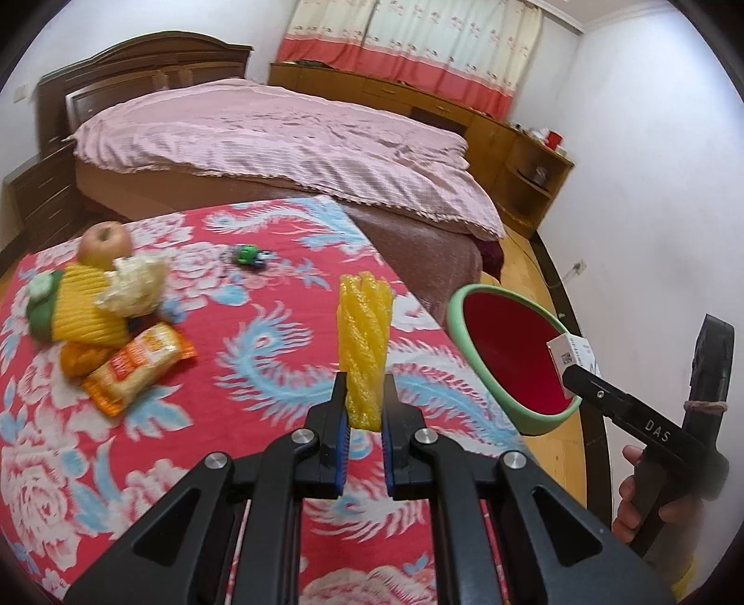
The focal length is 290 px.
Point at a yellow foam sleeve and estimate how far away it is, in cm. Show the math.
Position in the image: (365, 299)
Opposite edges: (339, 348), (386, 352)
Size in the image = sqrt((386 - 339)^2 + (352 - 348)^2) = 47 px
True size ≈ 1.9 cm
Distance = focal length * true size / size in the image = 290 * 1.9 / 47 = 11.7 cm
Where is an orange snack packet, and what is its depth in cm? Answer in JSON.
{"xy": [153, 352], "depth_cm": 17.1}
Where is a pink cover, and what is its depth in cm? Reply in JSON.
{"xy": [394, 144], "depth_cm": 96.0}
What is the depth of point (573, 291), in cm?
137.4
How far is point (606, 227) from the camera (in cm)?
116.2
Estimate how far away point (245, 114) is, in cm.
108.4
